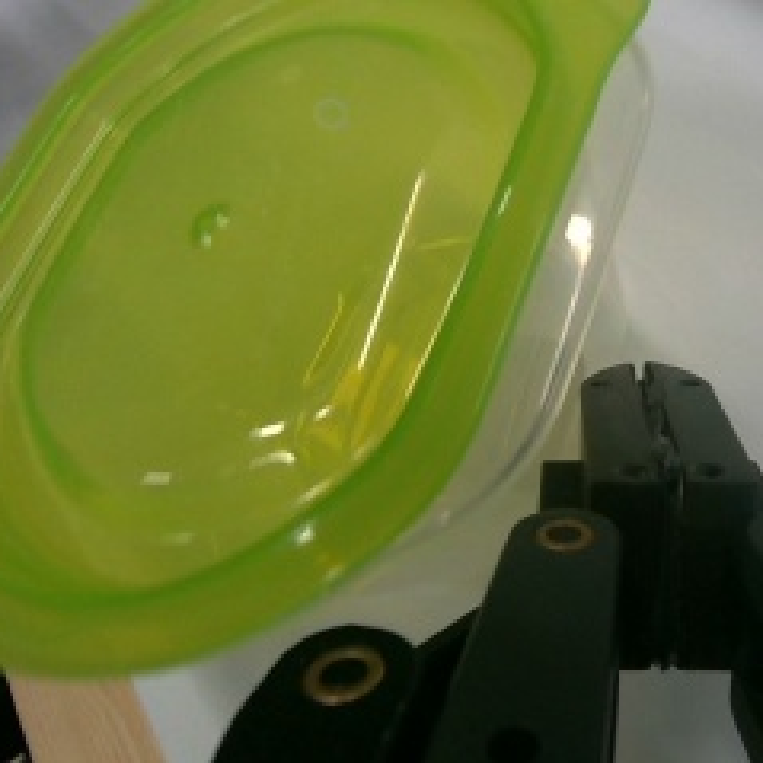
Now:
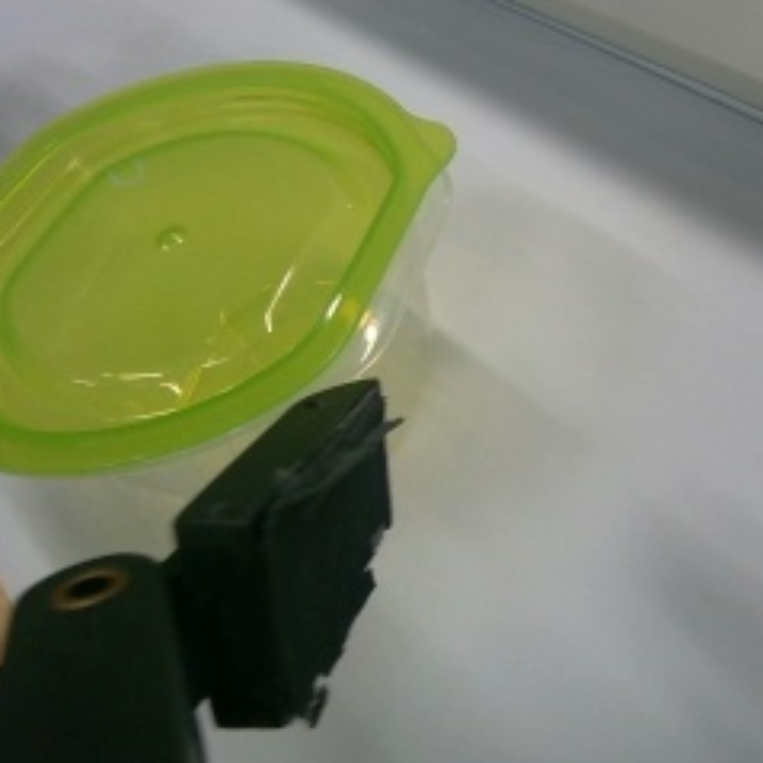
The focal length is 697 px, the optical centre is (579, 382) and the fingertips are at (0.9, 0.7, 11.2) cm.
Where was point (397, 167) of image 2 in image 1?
[543, 44]
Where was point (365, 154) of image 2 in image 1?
[486, 32]
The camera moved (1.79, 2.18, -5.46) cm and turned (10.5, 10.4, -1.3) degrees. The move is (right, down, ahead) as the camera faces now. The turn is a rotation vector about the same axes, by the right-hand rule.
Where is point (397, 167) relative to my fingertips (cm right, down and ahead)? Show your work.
Same point in image 1: (543, 44)
Lens distortion: small
Corrected for the turn = (543, 44) rotated by (-10.5, -10.4, 1.3) degrees = (426, 183)
Shift in x = 426 - 397 = 29 px
Pixels from centre = 426 - 579 = -153 px
Depth = (focal length · move right - pixels from centre · move ahead) / shift = (697 · 1.79 - (-153) · (-5.46)) / 29 = (1247.63 - 835.38) / 29 = 412.25 / 29 = 14.2 cm
Right of the camera = (x - centre x) · depth / focal length = (397 - 579) · 14.2 / 697 = -3.7 cm
Down from the camera = (y - centre y) · depth / focal length = (167 - 382) · 14.2 / 697 = -4.4 cm
From the fingertips = (right, down, depth) - fingertips = (-3.7, -4.4, 14.2) - (0.9, 0.7, 11.2) = (-4.6, -5.1, 3.0) cm
Between the fingers? no
